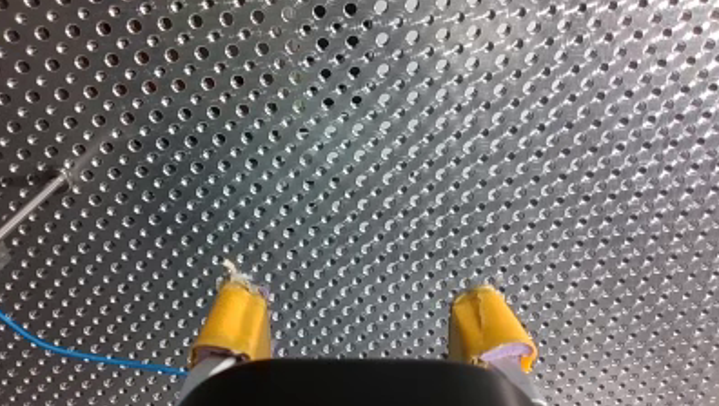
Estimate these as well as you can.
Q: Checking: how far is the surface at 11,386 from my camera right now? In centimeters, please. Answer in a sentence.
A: The z-distance from the camera to the surface at 11,386 is 48.6 cm.
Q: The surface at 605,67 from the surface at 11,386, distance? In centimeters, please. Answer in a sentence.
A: As the crow flies, the surface at 605,67 to the surface at 11,386 is 55.7 cm.
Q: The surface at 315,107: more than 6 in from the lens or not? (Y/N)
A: Y.
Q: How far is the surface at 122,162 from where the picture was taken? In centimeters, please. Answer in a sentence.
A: The distance between the lens and the surface at 122,162 is 39.7 cm.
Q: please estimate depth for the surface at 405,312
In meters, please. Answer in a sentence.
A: The surface at 405,312 appears at a camera distance of 0.467 m.
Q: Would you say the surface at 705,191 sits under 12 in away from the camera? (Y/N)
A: N.
